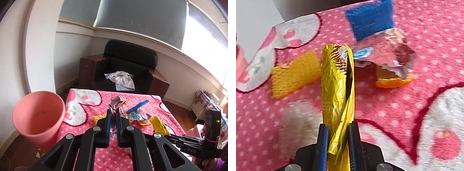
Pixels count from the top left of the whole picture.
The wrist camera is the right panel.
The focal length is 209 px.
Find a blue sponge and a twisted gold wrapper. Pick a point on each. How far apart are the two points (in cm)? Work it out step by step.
Blue sponge: pixel (370, 17), depth ≈ 23.3 cm
Twisted gold wrapper: pixel (338, 82), depth ≈ 12.9 cm
Gap in the image plane ≈ 8.0 cm
Depth gap = 23.3 - 12.9 = 10.4 cm
Total distance = √(gap in the image plane² + depth gap²) = √(8.0² + 10.4²) = 13.1 cm
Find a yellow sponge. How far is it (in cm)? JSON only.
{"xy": [295, 74], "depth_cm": 30.2}
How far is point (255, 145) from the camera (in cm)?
24.7
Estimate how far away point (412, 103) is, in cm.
20.8
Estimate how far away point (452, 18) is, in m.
0.270
